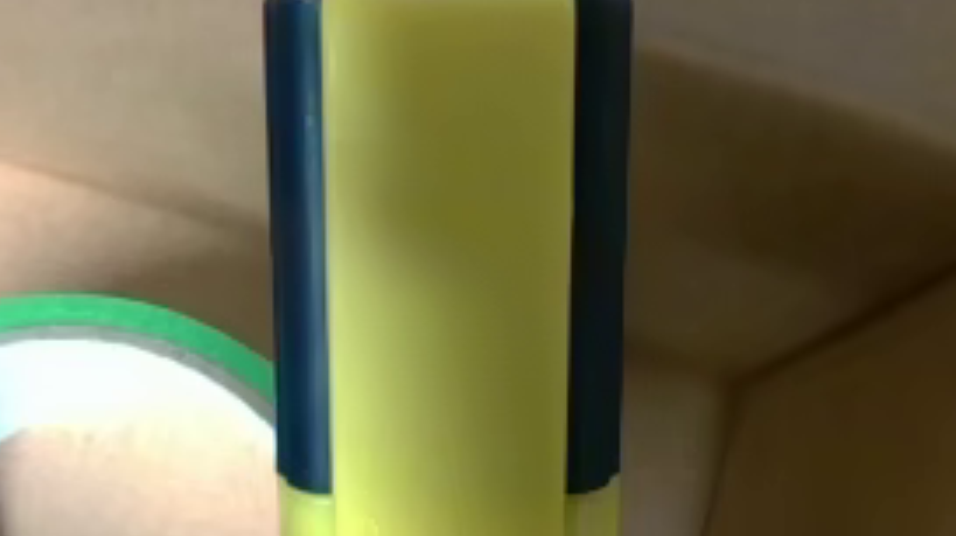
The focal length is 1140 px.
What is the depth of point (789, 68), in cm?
11.0
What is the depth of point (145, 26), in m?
0.13
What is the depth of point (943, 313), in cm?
13.4
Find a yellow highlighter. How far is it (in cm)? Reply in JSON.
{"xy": [442, 85], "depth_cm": 7.3}
